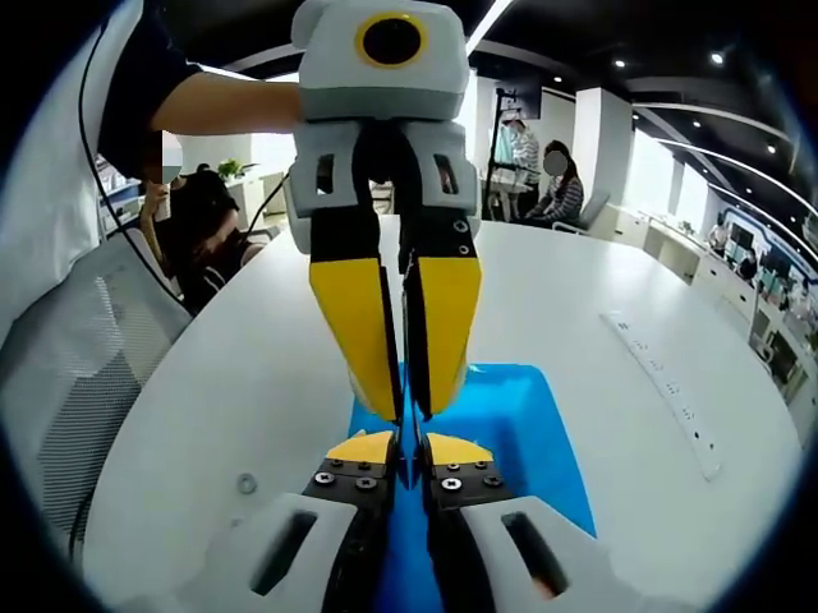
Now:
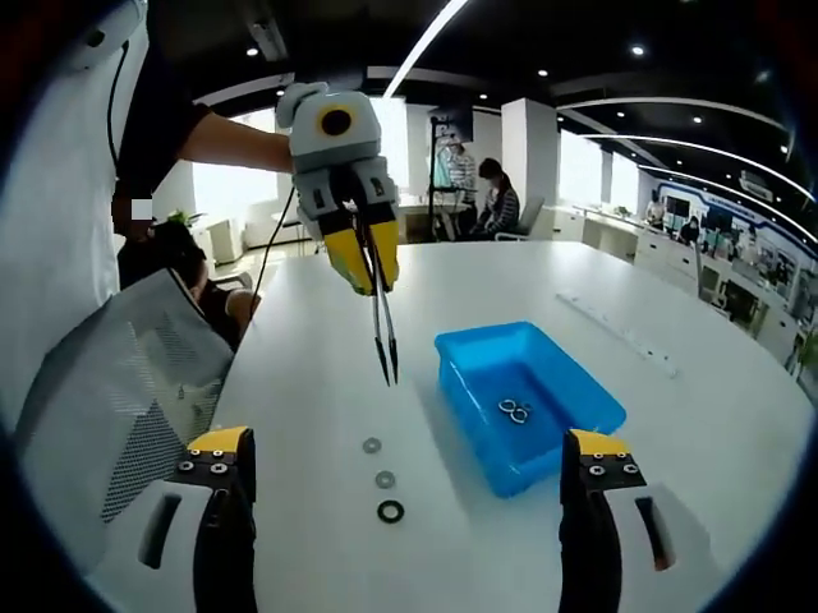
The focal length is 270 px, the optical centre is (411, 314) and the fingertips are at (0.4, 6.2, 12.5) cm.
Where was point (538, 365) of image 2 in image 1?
[527, 435]
